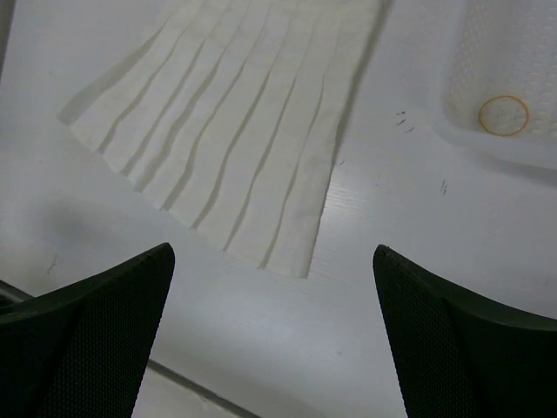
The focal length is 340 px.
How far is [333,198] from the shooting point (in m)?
0.42

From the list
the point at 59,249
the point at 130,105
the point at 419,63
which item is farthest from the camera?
the point at 59,249

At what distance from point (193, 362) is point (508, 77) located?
1.717 ft

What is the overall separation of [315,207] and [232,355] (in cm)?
23.0

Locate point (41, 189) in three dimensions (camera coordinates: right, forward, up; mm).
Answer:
(-457, 630, 32)

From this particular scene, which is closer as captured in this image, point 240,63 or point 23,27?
point 240,63

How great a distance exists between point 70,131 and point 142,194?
0.21 metres

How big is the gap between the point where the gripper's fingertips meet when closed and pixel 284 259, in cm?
28.9

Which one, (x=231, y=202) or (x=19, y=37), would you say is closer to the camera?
(x=231, y=202)

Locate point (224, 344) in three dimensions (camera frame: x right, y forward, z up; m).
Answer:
(-0.084, 0.464, -0.188)

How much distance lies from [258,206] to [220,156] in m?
0.09

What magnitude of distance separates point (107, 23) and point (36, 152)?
0.911 ft

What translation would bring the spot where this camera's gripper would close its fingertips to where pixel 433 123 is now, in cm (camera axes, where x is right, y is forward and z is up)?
(12.9, 13.3, 8.8)

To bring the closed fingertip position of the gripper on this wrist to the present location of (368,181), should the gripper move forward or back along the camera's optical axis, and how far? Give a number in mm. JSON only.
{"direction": "forward", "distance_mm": 253}

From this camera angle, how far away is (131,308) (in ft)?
0.35

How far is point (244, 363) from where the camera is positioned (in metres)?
0.45

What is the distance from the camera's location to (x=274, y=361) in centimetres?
43.5

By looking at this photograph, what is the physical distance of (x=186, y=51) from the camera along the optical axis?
51.4 centimetres

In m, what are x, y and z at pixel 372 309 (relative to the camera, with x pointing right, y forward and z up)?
(0.100, 0.392, -0.119)

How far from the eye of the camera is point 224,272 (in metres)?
0.47

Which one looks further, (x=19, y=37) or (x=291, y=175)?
(x=19, y=37)

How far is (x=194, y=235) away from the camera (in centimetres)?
48.9

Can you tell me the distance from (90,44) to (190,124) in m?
0.28

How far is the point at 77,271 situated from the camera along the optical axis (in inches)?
22.95

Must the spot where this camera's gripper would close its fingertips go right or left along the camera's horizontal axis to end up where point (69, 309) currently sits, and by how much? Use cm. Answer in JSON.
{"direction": "left", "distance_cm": 4.4}

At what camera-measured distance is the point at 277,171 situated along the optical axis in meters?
0.44

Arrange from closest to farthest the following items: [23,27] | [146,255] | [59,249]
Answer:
1. [146,255]
2. [59,249]
3. [23,27]
